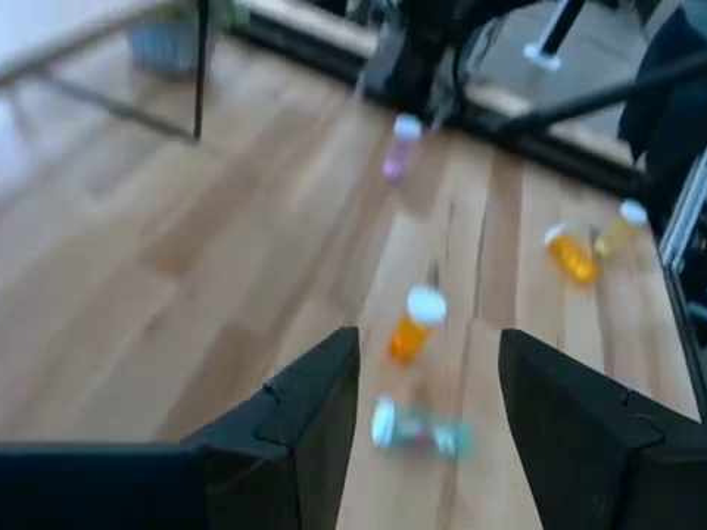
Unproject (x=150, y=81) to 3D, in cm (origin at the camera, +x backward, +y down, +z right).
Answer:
(-51.8, -19.2, -21.0)

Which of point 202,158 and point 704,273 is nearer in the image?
point 202,158

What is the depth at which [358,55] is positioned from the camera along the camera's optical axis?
2.137 feet

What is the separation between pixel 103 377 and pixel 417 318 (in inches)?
7.77

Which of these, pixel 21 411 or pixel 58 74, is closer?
pixel 21 411

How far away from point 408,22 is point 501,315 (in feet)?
1.193

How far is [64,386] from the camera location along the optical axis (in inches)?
11.51

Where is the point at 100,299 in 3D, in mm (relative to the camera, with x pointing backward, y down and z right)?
(-336, 23, -169)

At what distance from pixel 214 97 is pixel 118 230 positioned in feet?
0.708

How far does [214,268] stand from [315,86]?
0.324 m

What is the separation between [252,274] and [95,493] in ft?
1.144

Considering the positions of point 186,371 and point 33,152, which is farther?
point 33,152

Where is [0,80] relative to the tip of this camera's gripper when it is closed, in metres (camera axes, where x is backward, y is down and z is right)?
(-0.133, -0.108, -0.187)

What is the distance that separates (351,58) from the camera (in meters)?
0.645

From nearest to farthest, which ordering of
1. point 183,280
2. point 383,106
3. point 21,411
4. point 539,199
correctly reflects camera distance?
point 21,411 → point 183,280 → point 539,199 → point 383,106

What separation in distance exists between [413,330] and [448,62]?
1.357 feet

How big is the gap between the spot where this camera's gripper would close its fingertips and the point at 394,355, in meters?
0.257

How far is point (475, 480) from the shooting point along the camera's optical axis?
0.308 m

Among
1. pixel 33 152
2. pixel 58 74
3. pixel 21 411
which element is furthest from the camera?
pixel 58 74

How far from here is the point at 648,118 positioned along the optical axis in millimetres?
577

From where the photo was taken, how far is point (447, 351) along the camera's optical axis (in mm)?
375

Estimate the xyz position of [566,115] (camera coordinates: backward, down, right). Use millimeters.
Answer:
(-564, -184, 262)

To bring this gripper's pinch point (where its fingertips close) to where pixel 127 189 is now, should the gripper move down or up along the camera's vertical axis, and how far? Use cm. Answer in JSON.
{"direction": "up", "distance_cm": 8.2}

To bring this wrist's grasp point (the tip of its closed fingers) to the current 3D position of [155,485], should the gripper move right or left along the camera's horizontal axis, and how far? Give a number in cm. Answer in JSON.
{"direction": "left", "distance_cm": 3.4}

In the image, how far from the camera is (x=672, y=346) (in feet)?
1.451

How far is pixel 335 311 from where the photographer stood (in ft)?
1.232

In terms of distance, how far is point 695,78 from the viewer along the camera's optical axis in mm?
487
